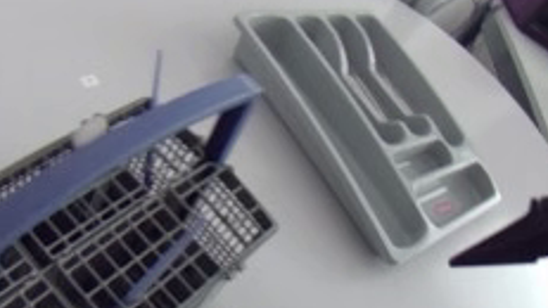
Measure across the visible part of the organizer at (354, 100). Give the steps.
Physical span ~ 35.9 cm
Edges: (292, 16), (448, 230)
Apparent span = sqrt((448 - 292)**2 + (230 - 16)**2) = 265 px
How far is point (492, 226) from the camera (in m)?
0.748
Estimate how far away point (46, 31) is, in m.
0.558
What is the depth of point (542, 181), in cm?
90.4
